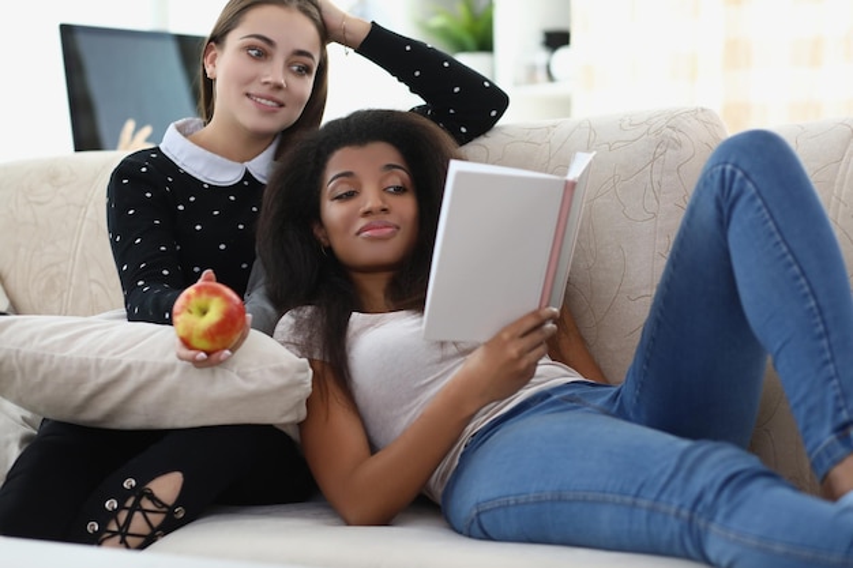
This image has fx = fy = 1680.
**camera to the black polka dot sweater seen at column 226, row 195 distance pls
Tell me briefly.**
About 9.0 feet.

**Hey, which is nearer the camera, the laptop screen seen at column 127, row 81 or the sofa cushion seen at column 616, row 209? Tell me briefly.**
The sofa cushion is the nearer one.

**In three-dimensional space, how far apart are the laptop screen seen at column 127, row 81 and the black polka dot sweater seen at column 226, row 195? Tell me briefly.**
4.0 feet or so.

